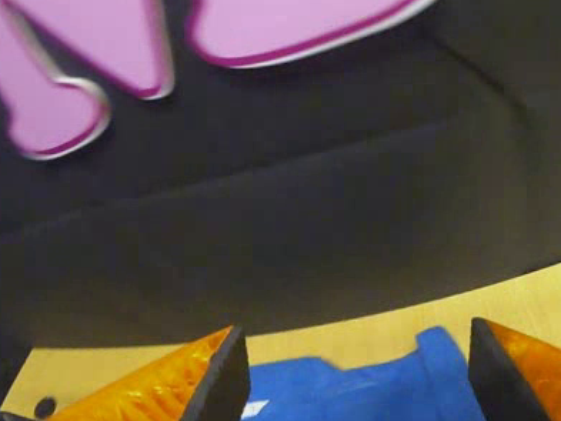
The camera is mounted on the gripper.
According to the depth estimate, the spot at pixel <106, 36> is 259 mm from the camera.
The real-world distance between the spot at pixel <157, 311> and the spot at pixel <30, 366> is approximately 350 mm.
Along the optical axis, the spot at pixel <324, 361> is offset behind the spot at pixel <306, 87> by 146 mm.
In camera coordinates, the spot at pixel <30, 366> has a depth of 635 mm.
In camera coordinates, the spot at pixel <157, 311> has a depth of 497 mm.
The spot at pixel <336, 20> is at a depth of 233 mm.
